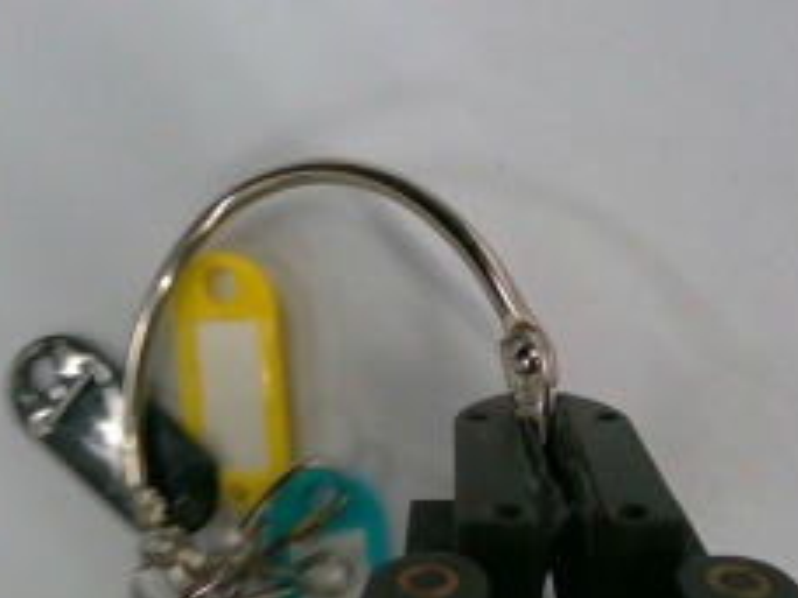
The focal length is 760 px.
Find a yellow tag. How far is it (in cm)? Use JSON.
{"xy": [229, 319], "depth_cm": 14.0}
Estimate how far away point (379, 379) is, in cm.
14.5
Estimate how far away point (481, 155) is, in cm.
13.5
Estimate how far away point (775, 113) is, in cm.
13.1
